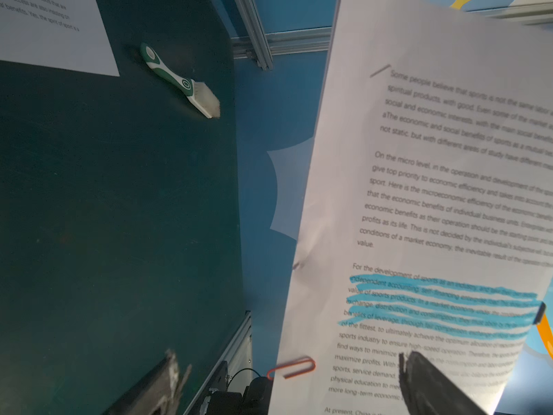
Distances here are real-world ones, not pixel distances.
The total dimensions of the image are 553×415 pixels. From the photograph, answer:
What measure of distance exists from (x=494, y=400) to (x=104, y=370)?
345 millimetres

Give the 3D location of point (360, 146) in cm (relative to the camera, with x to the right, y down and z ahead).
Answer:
(4.7, -3.1, 13.0)

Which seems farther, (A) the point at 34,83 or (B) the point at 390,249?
(A) the point at 34,83

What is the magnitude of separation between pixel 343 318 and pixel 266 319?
24.14 inches

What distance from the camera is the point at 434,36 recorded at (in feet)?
0.400

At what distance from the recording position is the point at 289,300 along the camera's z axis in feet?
0.462

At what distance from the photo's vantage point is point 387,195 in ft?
0.432

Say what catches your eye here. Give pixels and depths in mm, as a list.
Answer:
- red paperclip (290, 368): 145 mm

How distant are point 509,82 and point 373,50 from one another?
0.249ft

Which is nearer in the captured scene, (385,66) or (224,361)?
(385,66)

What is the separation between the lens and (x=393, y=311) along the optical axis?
137 millimetres

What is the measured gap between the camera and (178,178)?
0.377 meters

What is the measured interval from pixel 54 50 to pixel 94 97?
39mm

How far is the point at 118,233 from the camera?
265 millimetres

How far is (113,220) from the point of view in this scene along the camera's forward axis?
260 mm

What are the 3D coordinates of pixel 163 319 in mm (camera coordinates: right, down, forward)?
(-157, 147, 328)

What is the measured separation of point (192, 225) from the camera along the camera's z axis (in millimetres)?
410

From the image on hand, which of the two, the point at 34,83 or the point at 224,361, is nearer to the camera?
the point at 34,83
